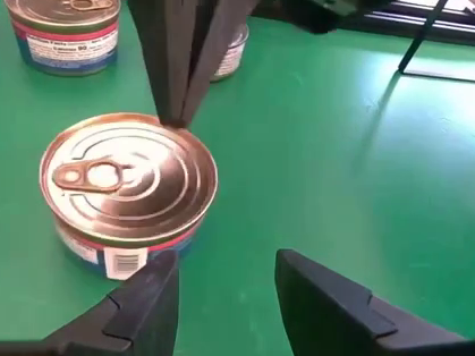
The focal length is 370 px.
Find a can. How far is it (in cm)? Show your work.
Pixel: (129, 170)
Edges: (56, 223), (208, 149)
Apparent size = sqrt((208 - 56)^2 + (223 - 149)^2) = 169 px
Real size ≈ 8.0 cm
Depth = focal length * real size / apparent size = 370 * 8.0 / 169 = 17.5 cm
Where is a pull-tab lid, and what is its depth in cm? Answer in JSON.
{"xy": [74, 13], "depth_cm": 27.6}
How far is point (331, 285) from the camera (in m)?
0.079
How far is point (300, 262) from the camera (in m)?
0.094
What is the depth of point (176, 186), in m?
0.172
